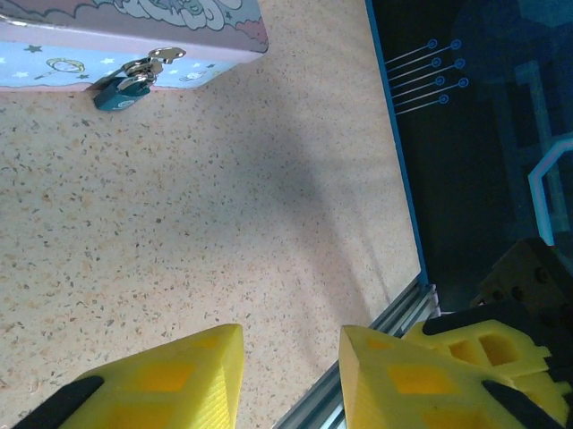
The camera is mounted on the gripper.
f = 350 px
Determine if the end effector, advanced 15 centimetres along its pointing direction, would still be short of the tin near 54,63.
Nope

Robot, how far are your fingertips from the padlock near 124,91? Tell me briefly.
18.1 centimetres, roughly.

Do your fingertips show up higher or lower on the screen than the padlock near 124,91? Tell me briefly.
In the photo, the fingertips appear lower than the padlock near 124,91.

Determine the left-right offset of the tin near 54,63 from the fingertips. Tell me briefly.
Close to 11.1 centimetres left.

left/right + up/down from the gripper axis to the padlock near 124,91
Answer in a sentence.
Move 9.9 centimetres left and 4.5 centimetres up.

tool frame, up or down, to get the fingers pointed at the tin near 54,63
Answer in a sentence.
It's up.

